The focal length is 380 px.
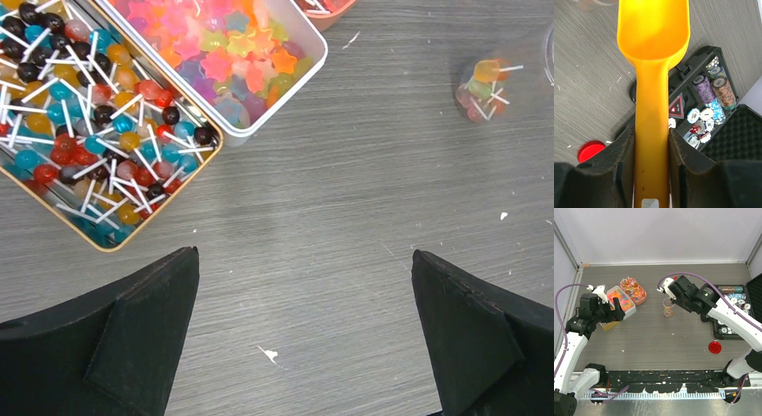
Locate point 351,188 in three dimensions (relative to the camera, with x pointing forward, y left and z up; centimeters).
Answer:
(34.4, -7.0, 1.8)

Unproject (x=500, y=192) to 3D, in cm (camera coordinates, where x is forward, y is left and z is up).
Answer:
(37.9, -24.0, 1.6)

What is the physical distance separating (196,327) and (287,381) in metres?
0.10

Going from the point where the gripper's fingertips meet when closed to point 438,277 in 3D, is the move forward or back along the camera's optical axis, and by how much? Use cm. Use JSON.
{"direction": "back", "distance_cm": 3.5}

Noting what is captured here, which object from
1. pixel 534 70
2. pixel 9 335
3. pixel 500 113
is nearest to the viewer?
pixel 9 335

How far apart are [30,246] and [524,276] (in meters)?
0.47

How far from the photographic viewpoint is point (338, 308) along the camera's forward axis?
344mm

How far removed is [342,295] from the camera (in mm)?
344

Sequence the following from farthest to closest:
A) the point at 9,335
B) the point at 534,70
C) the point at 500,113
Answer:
the point at 500,113 > the point at 534,70 > the point at 9,335

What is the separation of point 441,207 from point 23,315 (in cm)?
36.9

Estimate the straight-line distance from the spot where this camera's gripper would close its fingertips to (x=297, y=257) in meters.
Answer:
0.19

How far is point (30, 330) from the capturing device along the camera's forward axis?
71mm

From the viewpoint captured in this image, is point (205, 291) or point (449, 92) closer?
point (205, 291)

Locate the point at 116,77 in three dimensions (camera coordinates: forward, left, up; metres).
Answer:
(0.288, 0.118, 0.097)

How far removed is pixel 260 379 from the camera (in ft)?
1.08

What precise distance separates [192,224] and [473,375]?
0.26 m

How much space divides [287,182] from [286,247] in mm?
57

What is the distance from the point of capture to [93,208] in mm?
274

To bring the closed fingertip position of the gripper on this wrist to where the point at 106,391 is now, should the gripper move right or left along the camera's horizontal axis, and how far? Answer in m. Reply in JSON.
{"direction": "left", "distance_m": 0.049}

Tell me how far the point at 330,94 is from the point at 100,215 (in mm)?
214

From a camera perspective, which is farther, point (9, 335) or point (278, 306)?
point (278, 306)

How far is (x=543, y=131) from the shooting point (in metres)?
0.39

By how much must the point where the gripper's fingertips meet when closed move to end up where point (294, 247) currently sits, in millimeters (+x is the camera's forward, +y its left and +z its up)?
(185, -5, -16)

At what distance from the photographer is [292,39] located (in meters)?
0.30

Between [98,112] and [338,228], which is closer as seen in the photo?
[98,112]

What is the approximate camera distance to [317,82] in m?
0.34

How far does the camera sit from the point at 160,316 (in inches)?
4.49
